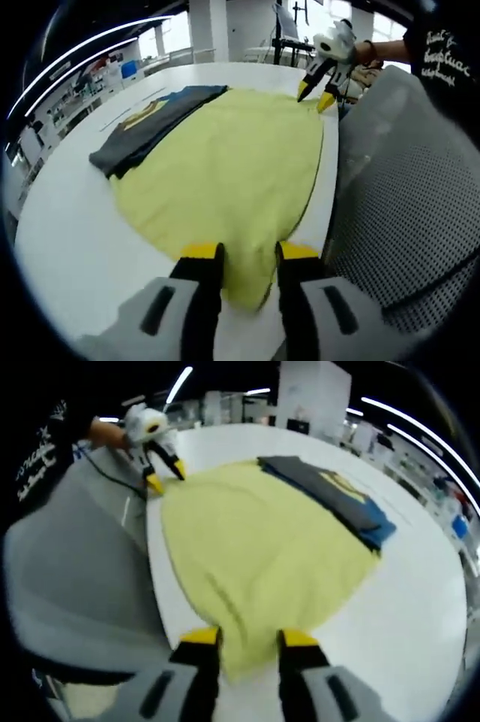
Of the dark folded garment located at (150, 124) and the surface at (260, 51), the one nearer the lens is the dark folded garment located at (150, 124).
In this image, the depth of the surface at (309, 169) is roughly 7 inches.
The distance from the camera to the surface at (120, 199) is 6 inches.
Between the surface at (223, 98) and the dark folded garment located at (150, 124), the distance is 7 inches.
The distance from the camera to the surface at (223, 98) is 13 inches.
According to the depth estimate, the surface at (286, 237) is 5 inches from the camera.
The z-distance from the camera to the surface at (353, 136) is 8 inches.
